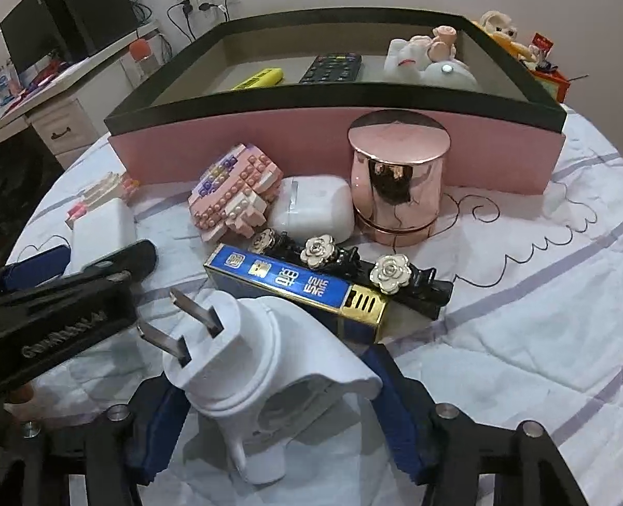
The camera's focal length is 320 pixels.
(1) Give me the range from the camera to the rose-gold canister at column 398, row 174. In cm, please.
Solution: Around 12.2 cm.
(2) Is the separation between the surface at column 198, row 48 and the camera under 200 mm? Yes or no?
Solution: No.
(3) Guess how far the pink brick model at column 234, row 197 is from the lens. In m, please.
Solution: The camera is 0.145 m from the pink brick model at column 234, row 197.
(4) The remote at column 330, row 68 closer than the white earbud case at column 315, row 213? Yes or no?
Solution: No.
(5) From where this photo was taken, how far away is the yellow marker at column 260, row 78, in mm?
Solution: It's 251 mm away.
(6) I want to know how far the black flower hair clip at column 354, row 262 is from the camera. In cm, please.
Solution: It's about 12.5 cm away.
